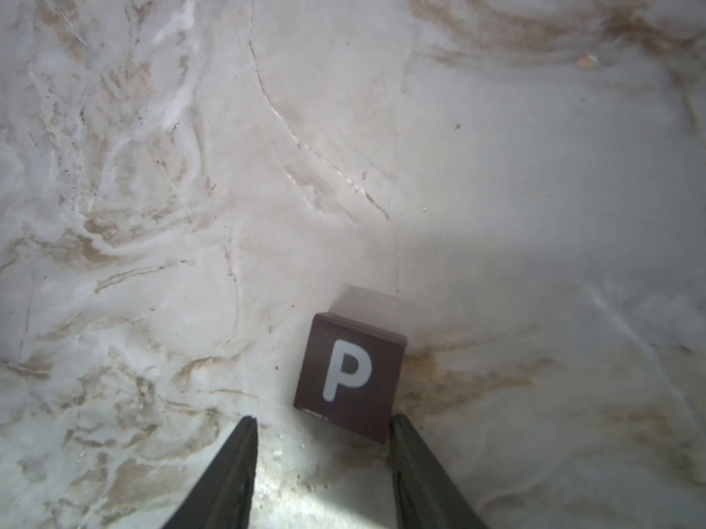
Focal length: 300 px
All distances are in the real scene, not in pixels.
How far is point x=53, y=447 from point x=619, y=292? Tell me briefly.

About 0.233 m.

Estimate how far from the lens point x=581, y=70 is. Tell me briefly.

I'd say 0.103 m.

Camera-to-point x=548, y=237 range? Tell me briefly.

The camera is 0.100 m from point x=548, y=237.

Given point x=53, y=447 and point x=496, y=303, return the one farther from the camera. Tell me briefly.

I think point x=53, y=447.

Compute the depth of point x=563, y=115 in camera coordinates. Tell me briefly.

It's about 0.103 m away.

